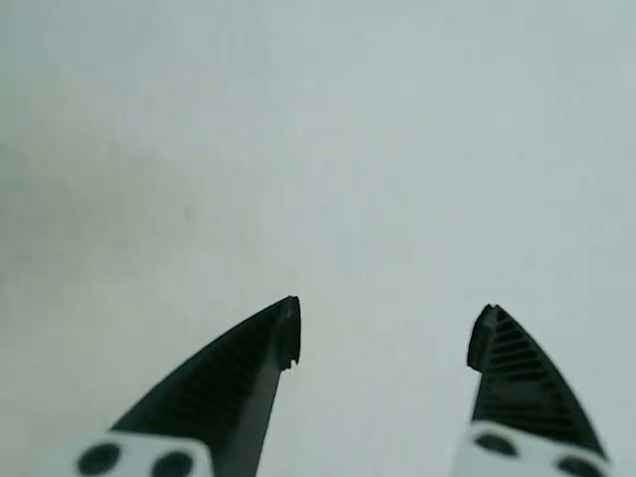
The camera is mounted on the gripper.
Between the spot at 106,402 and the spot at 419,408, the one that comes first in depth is the spot at 106,402.
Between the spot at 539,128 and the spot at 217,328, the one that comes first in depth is the spot at 217,328.
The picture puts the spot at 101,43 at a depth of 0.247 m.
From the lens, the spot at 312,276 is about 0.262 m away.
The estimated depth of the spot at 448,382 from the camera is 0.274 m.
